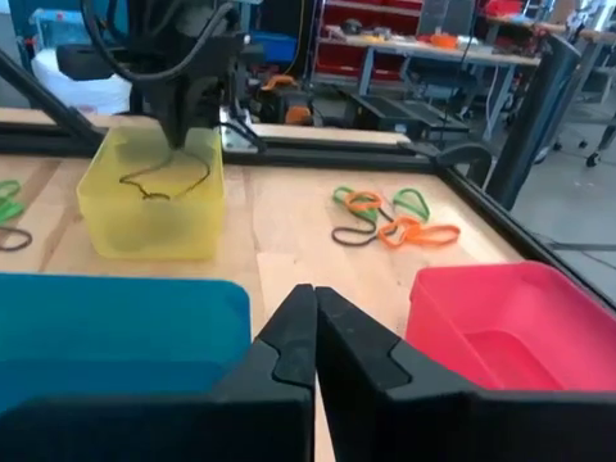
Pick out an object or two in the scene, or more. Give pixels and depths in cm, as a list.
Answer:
- yellow basket (152, 203): 34.0 cm

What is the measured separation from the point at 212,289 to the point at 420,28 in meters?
3.865

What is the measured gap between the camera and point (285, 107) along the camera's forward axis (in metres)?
2.084

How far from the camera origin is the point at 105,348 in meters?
0.269

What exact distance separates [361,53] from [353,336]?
3.755 m

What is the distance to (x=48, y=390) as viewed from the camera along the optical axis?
0.249 metres

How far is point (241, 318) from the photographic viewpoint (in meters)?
0.259

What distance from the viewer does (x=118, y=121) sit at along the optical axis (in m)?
0.658

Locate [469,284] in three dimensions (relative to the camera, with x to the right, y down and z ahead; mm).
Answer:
(125, 42, 336)

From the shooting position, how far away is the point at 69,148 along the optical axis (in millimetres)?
526

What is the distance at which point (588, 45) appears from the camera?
3211 millimetres

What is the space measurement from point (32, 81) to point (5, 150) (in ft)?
0.337

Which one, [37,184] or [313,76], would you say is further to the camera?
[313,76]

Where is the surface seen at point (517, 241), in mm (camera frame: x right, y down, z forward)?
(242, 13, 503)

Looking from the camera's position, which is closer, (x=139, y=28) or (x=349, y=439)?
(x=349, y=439)

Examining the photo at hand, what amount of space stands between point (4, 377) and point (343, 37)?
3.145 meters

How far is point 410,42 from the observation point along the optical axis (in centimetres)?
316.4

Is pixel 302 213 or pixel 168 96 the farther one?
pixel 302 213
